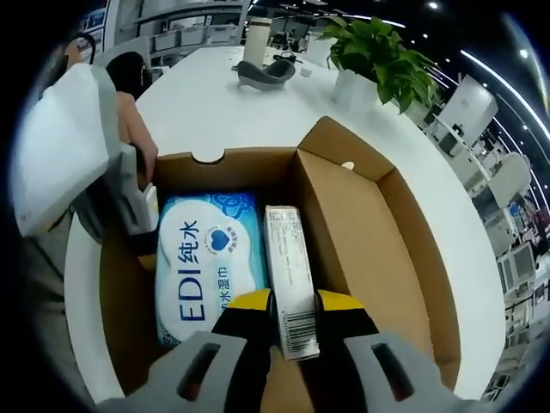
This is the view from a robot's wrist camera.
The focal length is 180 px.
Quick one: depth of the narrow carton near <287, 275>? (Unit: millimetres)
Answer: 114 mm
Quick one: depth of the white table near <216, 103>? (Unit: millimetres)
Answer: 331 mm
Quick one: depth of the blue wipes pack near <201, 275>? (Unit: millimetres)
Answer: 106 mm
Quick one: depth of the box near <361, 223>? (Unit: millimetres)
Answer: 145 mm
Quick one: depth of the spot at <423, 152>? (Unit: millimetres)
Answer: 504 mm
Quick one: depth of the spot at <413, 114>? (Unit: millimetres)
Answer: 3358 mm
